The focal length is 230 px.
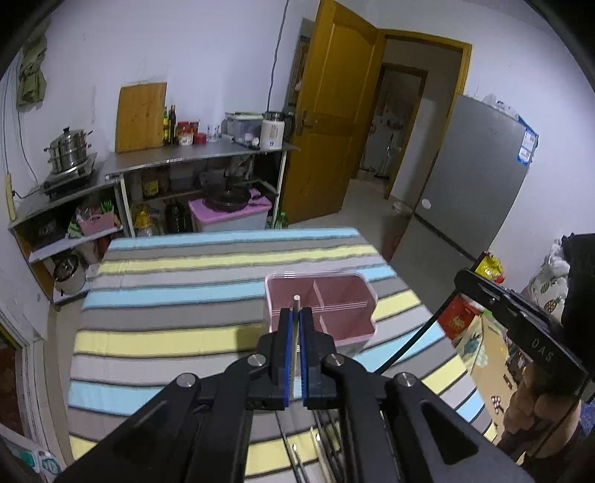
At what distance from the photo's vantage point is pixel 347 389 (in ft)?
0.207

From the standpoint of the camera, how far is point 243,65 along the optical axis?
116.0cm

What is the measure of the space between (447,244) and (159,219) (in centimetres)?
183.6

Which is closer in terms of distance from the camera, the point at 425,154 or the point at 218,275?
the point at 218,275

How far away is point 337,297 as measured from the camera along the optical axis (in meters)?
0.345

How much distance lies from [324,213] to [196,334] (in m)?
2.007

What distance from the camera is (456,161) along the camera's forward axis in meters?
0.872

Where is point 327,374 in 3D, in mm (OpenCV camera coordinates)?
(12, 43, 74)

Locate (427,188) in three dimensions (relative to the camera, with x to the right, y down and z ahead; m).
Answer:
(0.724, -0.364, 1.060)

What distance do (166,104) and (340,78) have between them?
1243 mm

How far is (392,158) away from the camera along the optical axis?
11.526 feet

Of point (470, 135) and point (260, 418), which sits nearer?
point (260, 418)

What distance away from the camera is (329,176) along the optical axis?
1.928 m

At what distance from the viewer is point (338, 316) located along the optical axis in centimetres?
30.7

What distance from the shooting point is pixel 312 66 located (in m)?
1.135

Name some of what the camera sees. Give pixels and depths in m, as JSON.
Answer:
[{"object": "steel counter", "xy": [194, 156], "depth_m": 1.025}, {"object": "striped table", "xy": [167, 297], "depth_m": 0.384}, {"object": "fridge", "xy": [479, 178], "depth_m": 0.797}, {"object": "wooden chopstick", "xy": [295, 316], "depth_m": 0.118}, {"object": "pink holder", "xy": [320, 310], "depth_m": 0.292}]

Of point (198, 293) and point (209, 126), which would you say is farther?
point (209, 126)

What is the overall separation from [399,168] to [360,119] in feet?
4.447
